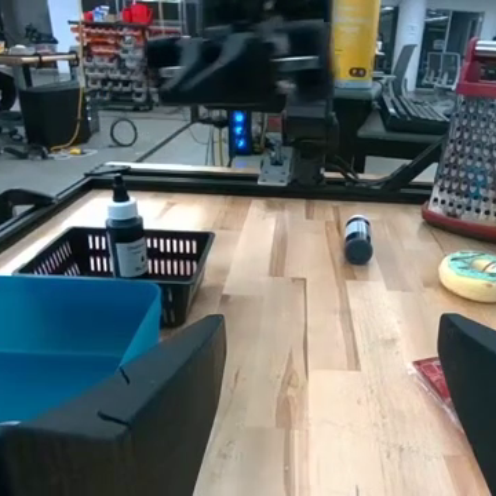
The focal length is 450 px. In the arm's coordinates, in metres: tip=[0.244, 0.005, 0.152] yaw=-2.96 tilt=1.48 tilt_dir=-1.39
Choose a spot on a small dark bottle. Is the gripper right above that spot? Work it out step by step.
Small dark bottle: pixel (360, 248)
Spot straight below the gripper: below the image
Gap right in the image ≈ 0.072 m
Gap up in the image ≈ 0.397 m
Image right, in the arm's axes = (cos(yaw), sin(yaw)) = (cos(-2.96), sin(-2.96)) = (-0.984, -0.181)
Image up, in the arm's axes = (-sin(yaw), cos(yaw)) = (0.181, -0.984)
Move = gap right × image right + gap up × image up = 0.072 × (-0.984, -0.181) + 0.397 × (0.181, -0.984) = (0.001, -0.404) m
New position = tip + move = (0.244, 0.005) + (0.001, -0.404) = (0.245, -0.399) m
Distance to move = √(0.001² + (-0.404)²) = 0.404 m
Lined up (within 0.02 m)? 0.404 ≥ 0.02, so no
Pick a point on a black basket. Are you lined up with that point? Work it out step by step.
Black basket: pixel (75, 255)
Spot straight below the gripper: below the image
Gap right in the image ≈ -0.234 m
Gap up in the image ≈ 0.325 m
Image right, in the arm's axes = (cos(yaw), sin(yaw)) = (cos(-2.96), sin(-2.96)) = (-0.984, -0.181)
Image up, in the arm's axes = (-sin(yaw), cos(yaw)) = (0.181, -0.984)
Move = gap right × image right + gap up × image up = -0.234 × (-0.984, -0.181) + 0.325 × (0.181, -0.984) = (0.289, -0.277) m
New position = tip + move = (0.244, 0.005) + (0.289, -0.277) = (0.533, -0.272) m
Distance to move = √(0.289² + (-0.277)²) = 0.400 m
Lined up (within 0.02 m)? 0.400 ≥ 0.02, so no
